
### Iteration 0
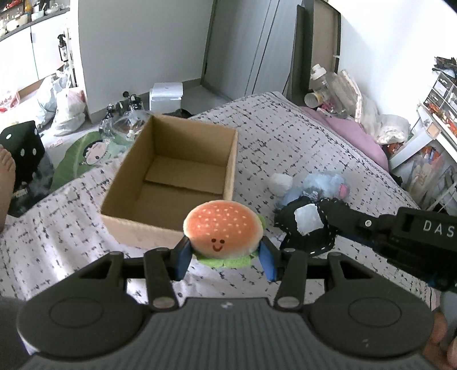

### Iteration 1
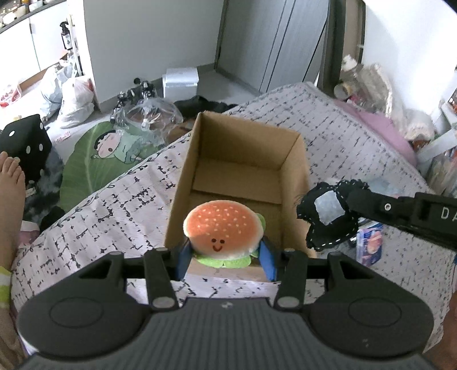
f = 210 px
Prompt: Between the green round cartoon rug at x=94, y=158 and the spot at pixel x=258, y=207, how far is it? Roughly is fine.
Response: 89 cm.

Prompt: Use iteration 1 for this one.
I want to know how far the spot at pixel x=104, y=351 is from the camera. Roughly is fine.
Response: 3 cm.

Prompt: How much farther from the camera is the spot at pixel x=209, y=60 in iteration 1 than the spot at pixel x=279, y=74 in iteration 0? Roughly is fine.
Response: 28 cm.

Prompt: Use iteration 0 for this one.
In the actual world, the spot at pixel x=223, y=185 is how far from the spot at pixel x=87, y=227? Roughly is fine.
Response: 25 cm.

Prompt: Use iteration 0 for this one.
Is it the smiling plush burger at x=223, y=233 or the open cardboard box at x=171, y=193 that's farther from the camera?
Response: The open cardboard box.

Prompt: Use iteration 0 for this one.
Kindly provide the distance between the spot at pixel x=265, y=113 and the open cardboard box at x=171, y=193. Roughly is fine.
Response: 36 cm.

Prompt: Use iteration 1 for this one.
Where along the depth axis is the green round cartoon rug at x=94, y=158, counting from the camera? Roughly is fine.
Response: 88 cm.

